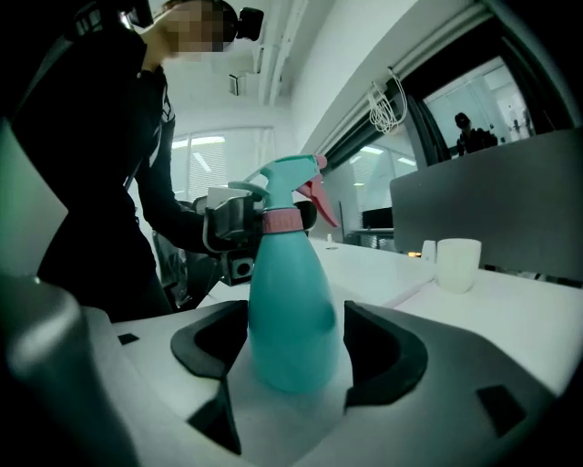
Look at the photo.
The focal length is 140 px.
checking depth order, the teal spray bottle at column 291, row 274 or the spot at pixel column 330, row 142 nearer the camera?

the teal spray bottle at column 291, row 274

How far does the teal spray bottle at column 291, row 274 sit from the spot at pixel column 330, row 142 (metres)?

about 1.491m

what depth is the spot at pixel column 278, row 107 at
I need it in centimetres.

about 161.4cm

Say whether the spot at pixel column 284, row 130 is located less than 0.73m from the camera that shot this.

no

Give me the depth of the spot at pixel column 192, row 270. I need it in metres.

about 0.944m

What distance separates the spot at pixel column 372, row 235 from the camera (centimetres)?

about 152.4cm

